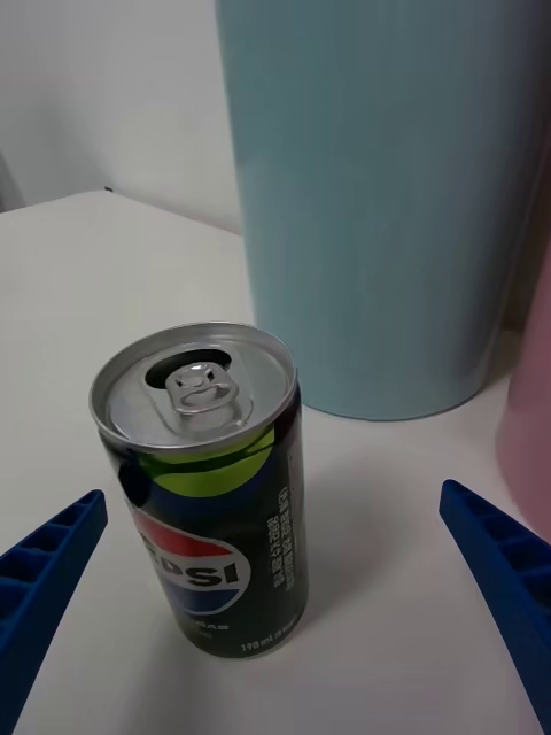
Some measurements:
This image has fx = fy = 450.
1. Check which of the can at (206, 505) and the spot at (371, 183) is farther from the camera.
the spot at (371, 183)
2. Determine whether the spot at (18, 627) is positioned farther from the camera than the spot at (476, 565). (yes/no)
no
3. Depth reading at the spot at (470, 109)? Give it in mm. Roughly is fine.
158 millimetres
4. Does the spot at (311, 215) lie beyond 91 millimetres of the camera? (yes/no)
yes
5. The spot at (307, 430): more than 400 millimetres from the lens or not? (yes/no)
no
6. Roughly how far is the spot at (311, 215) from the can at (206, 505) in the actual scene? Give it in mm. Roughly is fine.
138 millimetres
